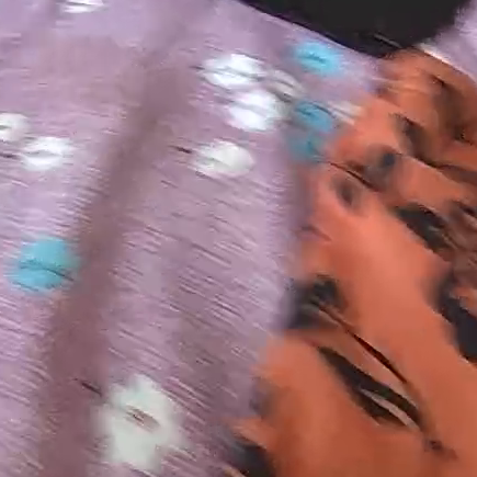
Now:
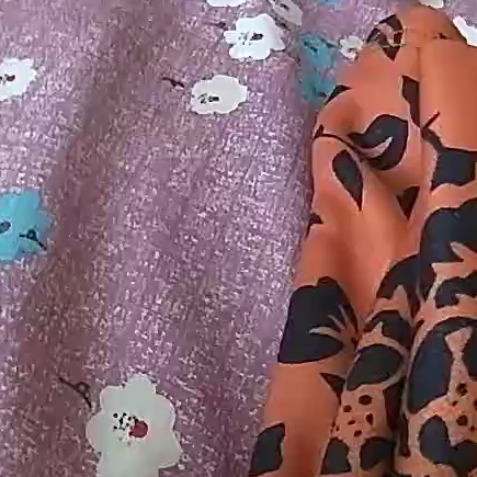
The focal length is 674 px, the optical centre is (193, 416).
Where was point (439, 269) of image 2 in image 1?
moved
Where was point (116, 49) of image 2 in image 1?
[133, 124]
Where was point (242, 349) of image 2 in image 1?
[236, 356]
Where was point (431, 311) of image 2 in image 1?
moved
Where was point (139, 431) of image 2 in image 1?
[143, 420]
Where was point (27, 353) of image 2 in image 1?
[52, 360]
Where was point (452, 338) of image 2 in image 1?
moved
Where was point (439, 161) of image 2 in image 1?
moved
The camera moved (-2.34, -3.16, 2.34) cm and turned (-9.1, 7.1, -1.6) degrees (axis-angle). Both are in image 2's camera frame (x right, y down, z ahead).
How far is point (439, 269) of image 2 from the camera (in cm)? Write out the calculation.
Same point in image 1: it moved, so can't triangulate
Estimated depth: about 12.3 cm
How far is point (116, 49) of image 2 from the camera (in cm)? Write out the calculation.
Same point in image 1: (133, 124)
Lens distortion: too large to triangulate
Estimated depth: about 19.6 cm
